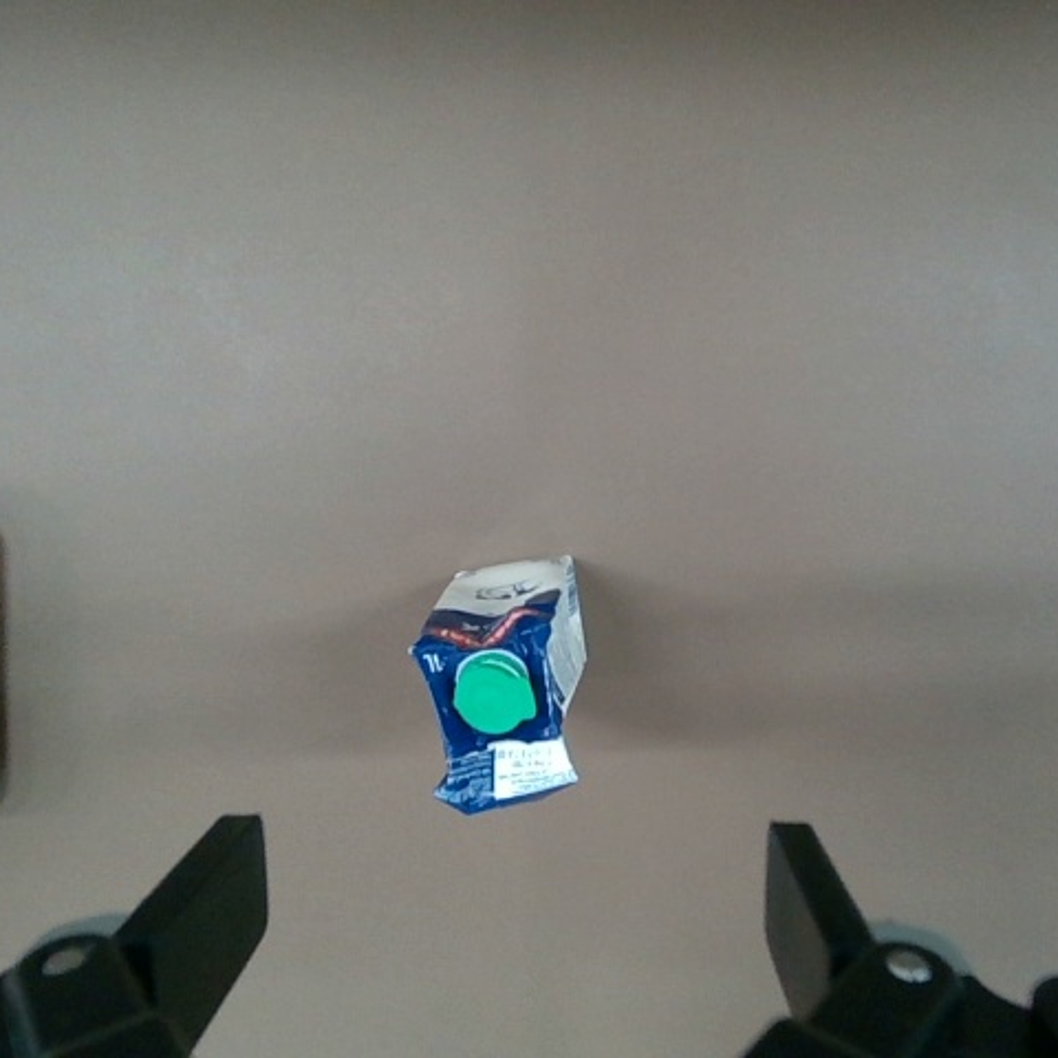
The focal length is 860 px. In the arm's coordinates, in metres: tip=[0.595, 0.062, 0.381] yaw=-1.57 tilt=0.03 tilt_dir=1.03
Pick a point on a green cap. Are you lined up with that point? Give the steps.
Green cap: at (494, 695)
Where the gripper would land: (568, 596)
Gap right in the picture ≈ -0.028 m
Gap up in the picture ≈ -0.025 m
Picture right, in the arm's axes = (cos(yaw), sin(yaw)) = (cos(-1.57), sin(-1.57)) = (0.001, -1.000)
Picture up, in the arm's axes = (-sin(yaw), cos(yaw)) = (1.000, 0.001)
Move = gap right * picture right + gap up * picture up = -0.028 * (0.001, -1.000) + (-0.025) * (1.000, 0.001) = (-0.025, 0.028) m
New position = tip + move = (0.595, 0.062) + (-0.025, 0.028) = (0.570, 0.090) m
Distance to move = sqrt((-0.025)^2 + 0.028^2) = 0.038 m
Lined up (within 0.02 m)? 0.038 >= 0.02, so no
